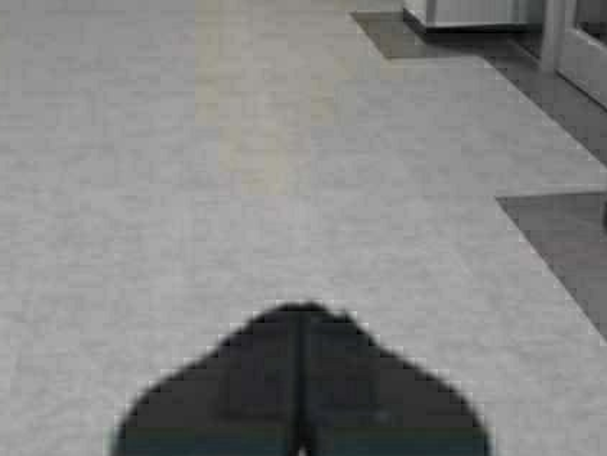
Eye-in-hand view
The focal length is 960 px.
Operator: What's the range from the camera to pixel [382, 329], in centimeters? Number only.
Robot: 240.3
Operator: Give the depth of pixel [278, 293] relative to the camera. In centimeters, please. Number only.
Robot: 256.4
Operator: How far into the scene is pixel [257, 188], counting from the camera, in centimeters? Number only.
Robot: 326.1
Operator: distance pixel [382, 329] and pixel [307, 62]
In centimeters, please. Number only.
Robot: 252.3
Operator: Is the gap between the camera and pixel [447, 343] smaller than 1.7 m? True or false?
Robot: False.
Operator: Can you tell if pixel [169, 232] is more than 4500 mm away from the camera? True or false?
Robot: False.
